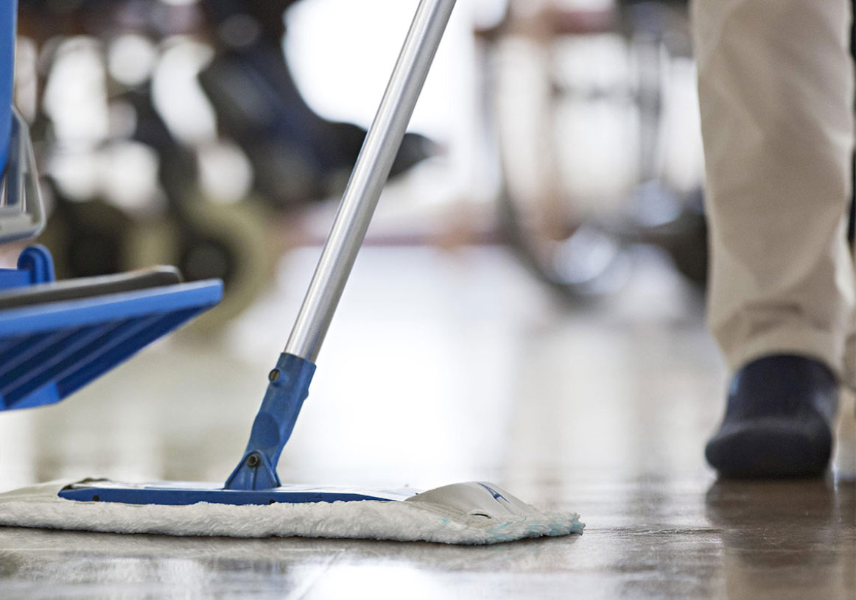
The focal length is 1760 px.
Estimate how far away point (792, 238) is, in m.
1.96
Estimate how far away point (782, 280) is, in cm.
195.3
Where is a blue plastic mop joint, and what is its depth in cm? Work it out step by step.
Pixel: (274, 425)
Edges: (247, 488), (300, 358)
Apparent size = sqrt((300 - 247)**2 + (488 - 358)**2) = 140 px
Physical size ~ 11.5 cm
Distance = focal length * physical size / apparent size = 1760 * 11.5 / 140 = 144.6 cm
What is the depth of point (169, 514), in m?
1.38
